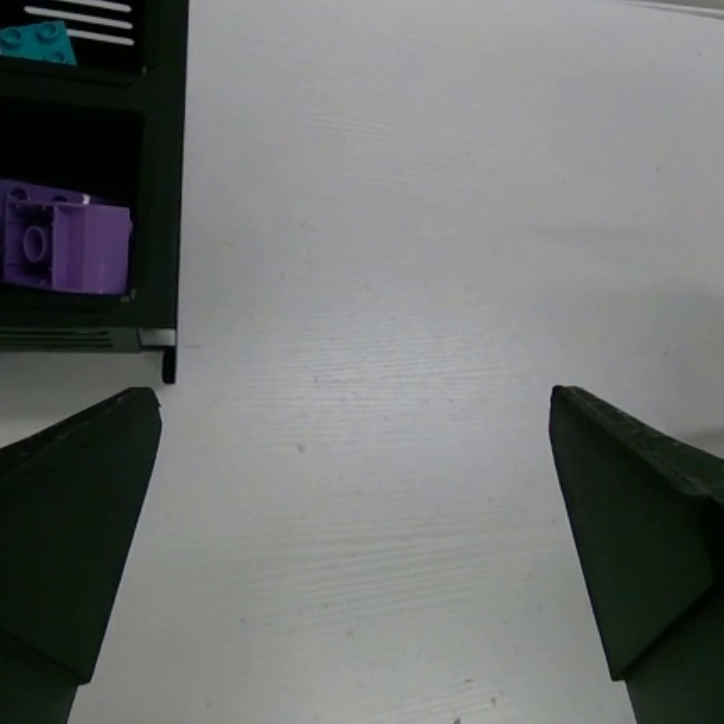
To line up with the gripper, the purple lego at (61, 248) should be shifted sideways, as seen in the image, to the right.
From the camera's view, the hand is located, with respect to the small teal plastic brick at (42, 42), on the right.
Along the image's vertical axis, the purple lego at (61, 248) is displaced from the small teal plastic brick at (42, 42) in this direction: down.
